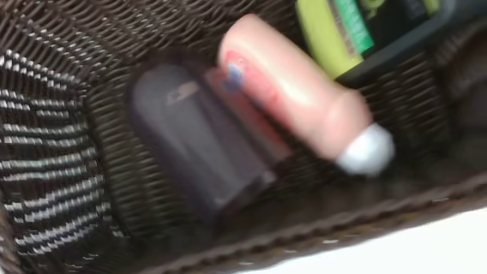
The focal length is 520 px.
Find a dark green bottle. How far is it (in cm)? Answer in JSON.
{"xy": [376, 8], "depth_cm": 24.8}
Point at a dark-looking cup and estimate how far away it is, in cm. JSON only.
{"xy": [196, 145], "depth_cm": 31.0}
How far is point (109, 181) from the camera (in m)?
0.380
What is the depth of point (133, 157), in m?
0.374
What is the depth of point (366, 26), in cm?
25.9
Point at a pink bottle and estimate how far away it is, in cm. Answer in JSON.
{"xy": [298, 94], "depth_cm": 29.0}
